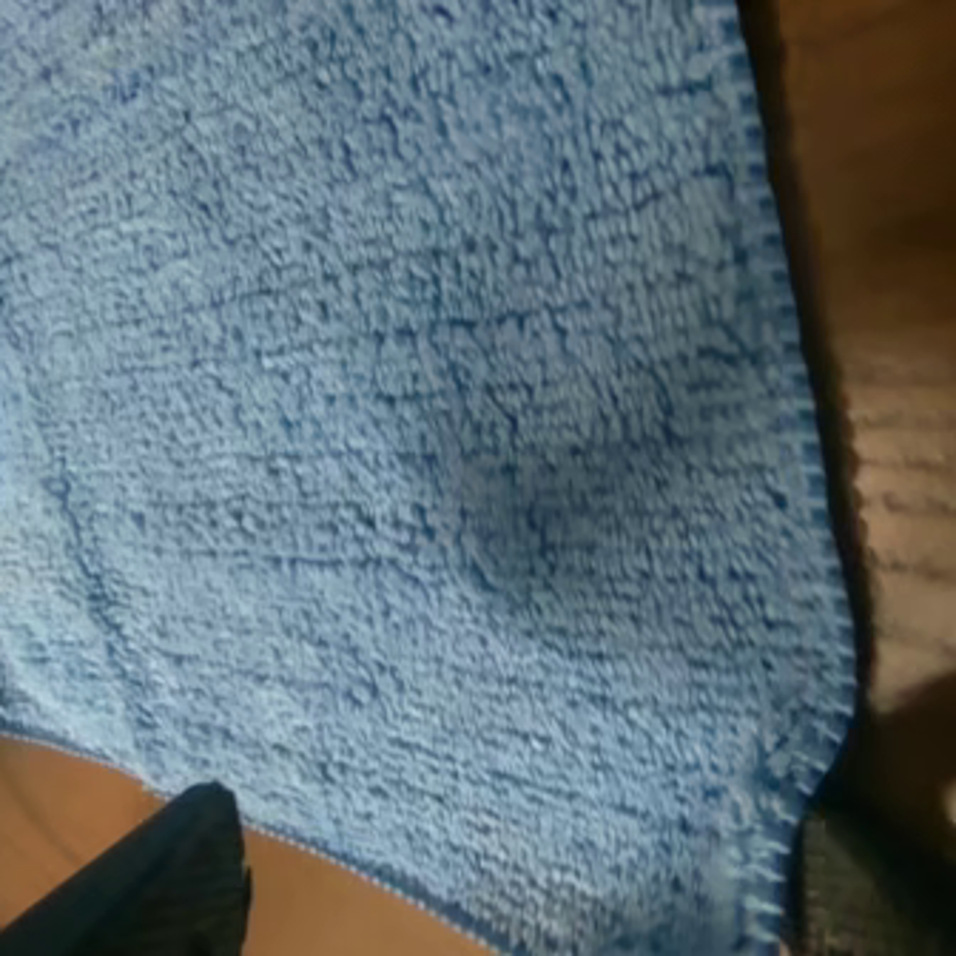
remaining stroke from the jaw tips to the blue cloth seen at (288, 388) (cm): 4.5
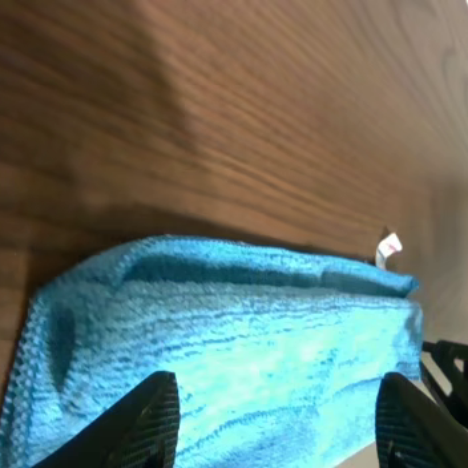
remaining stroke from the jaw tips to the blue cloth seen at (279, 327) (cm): 7.6
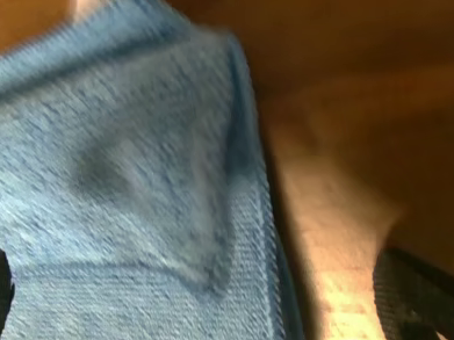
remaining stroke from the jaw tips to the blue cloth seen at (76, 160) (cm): 4.2
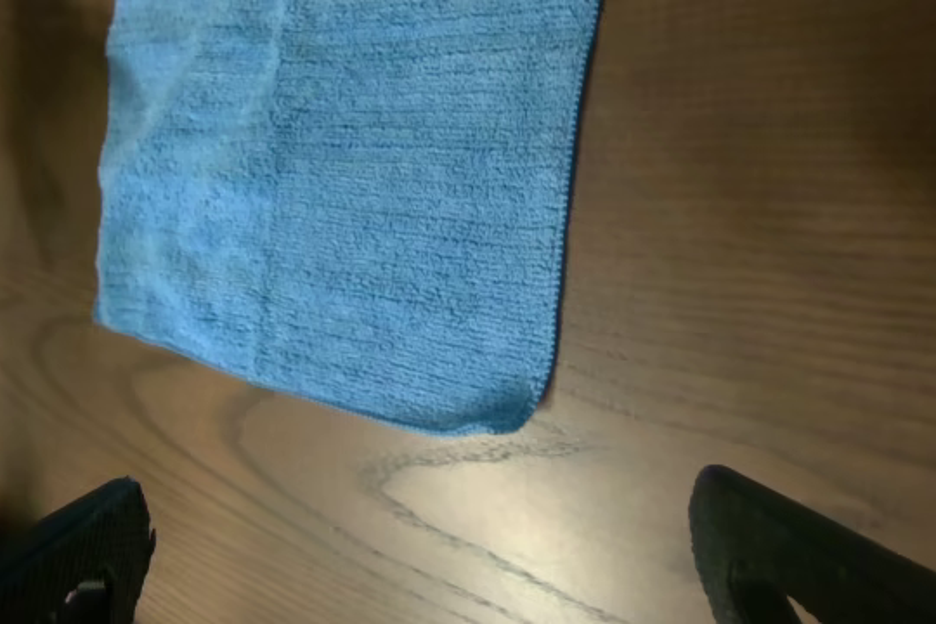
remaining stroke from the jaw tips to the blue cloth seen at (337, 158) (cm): 19.3
